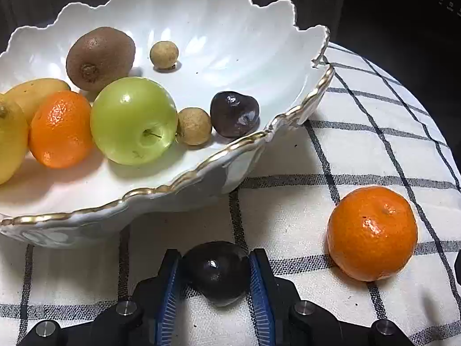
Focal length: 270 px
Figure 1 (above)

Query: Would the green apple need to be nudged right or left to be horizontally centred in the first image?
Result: right
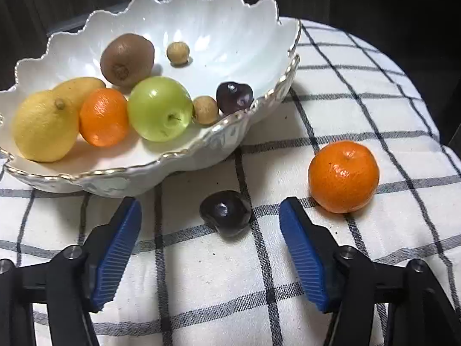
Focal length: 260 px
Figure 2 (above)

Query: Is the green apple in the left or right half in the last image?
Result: left
